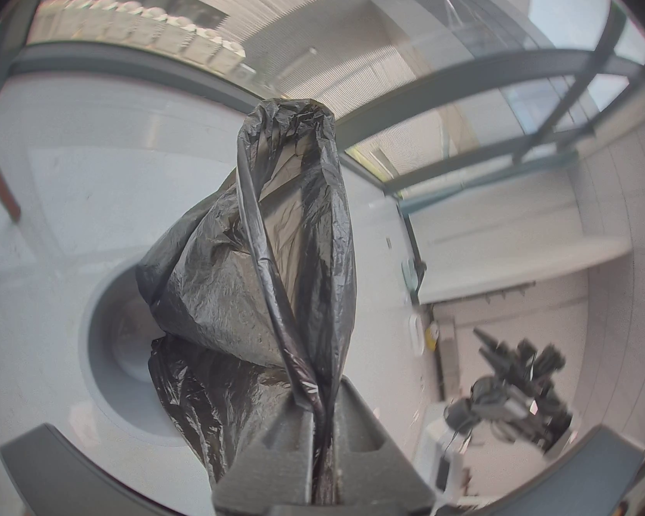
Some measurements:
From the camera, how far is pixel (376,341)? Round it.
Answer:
I'd say 1.19 metres.
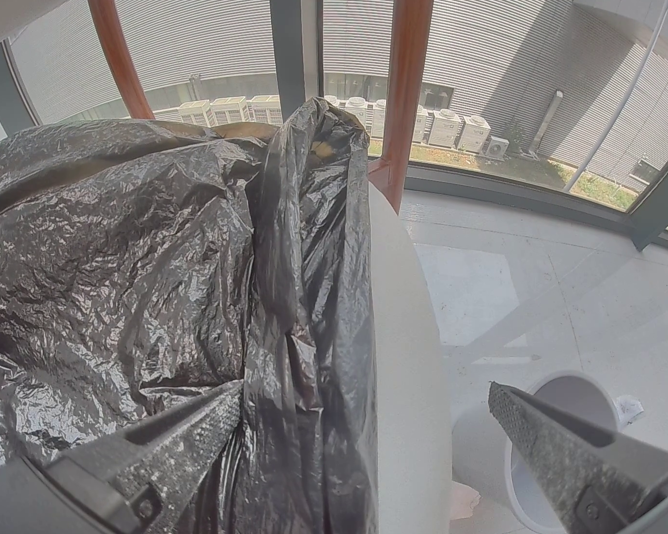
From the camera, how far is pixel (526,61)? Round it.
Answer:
I'd say 0.45 metres.
